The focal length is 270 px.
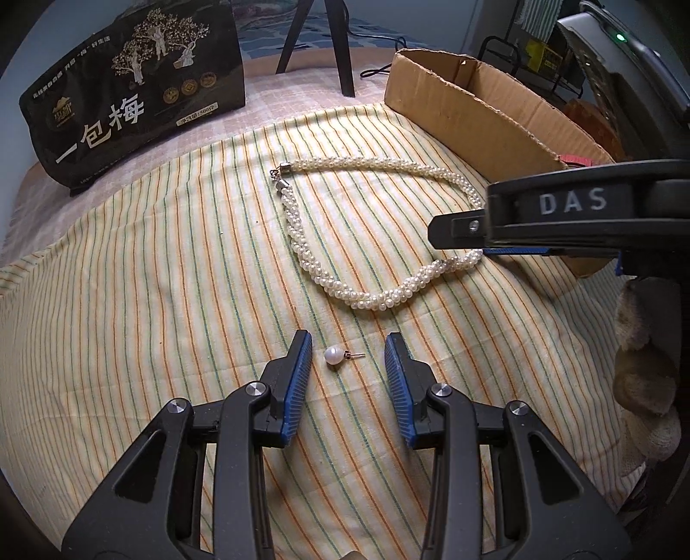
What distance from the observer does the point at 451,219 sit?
0.128 m

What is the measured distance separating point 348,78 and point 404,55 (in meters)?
0.081

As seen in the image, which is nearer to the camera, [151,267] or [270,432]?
[270,432]

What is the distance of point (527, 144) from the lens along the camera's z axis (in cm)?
13.3

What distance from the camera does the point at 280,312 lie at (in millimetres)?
128

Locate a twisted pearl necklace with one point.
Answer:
[302, 250]

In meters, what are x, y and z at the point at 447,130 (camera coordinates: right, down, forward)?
(0.086, -0.120, 0.191)

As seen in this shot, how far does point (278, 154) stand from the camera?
0.592 ft

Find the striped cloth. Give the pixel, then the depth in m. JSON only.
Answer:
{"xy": [151, 280], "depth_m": 0.127}

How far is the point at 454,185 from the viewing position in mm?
183

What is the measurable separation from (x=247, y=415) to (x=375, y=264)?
0.101 m

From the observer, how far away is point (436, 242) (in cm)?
13.8

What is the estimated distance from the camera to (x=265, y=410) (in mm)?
73

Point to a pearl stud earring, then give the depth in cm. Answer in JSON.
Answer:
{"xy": [335, 356], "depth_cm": 11.8}

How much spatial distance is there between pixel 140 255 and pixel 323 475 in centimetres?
16.3

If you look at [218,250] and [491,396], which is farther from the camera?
[218,250]

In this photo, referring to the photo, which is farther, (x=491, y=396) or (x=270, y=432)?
(x=491, y=396)

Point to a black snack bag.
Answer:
(134,91)

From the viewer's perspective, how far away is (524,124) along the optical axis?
241mm

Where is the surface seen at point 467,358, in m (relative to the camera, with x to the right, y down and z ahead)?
(0.063, 0.044, 0.122)

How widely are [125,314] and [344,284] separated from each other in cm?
13.1
